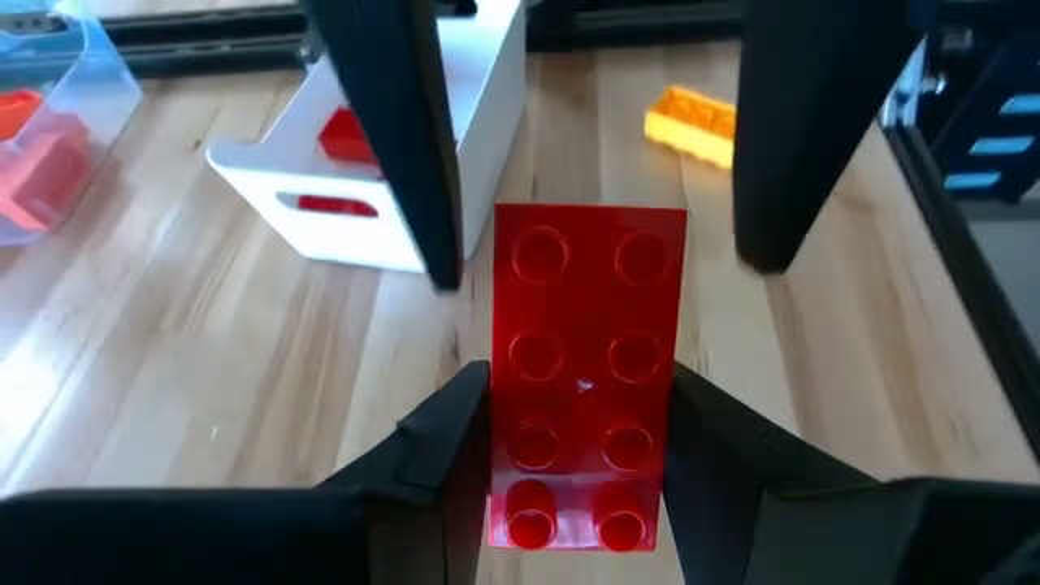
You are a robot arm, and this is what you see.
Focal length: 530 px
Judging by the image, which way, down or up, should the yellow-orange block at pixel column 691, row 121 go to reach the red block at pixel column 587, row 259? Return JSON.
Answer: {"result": "down"}
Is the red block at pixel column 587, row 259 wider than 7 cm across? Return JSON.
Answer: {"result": false}
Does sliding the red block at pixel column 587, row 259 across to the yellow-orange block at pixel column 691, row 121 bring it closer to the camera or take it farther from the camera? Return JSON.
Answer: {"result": "farther"}
